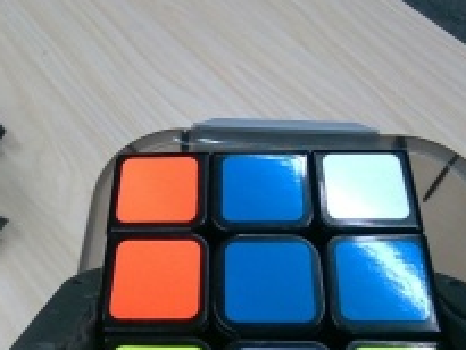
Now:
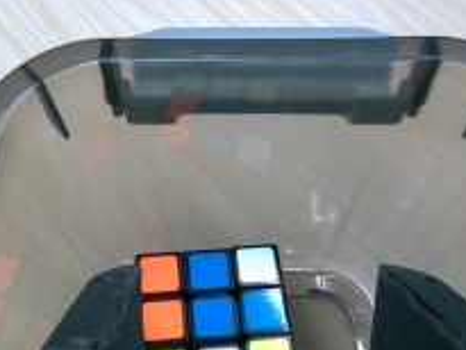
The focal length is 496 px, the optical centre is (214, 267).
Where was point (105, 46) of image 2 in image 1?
[184, 134]
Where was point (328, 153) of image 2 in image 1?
hidden
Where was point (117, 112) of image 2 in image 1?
hidden
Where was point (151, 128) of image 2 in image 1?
hidden
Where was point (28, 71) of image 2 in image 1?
[133, 150]
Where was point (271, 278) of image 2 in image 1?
hidden
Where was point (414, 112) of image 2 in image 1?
hidden
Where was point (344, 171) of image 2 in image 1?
hidden
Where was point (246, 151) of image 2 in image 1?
hidden
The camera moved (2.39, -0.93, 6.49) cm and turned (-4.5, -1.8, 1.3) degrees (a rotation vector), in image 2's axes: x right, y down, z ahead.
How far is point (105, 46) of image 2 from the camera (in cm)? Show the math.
Same point in image 1: (184, 134)
Lens distortion: small
Corrected for the turn = (184, 134) rotated by (4.5, 1.8, -1.3) degrees = (196, 92)
Shift in x = 196 - 105 = 91 px
Pixels from centre = 196 - 214 = -18 px
Depth = (focal length * move right - pixels from centre * move ahead) / shift = (496 * 2.39 - (-18) * 6.49) / 91 = (1185.44 - (-116.82)) / 91 = 1302.26 / 91 = 14.3 cm
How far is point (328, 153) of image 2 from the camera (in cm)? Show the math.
Same point in image 1: hidden, so can't triangulate
Estimated depth ≈ 17.7 cm
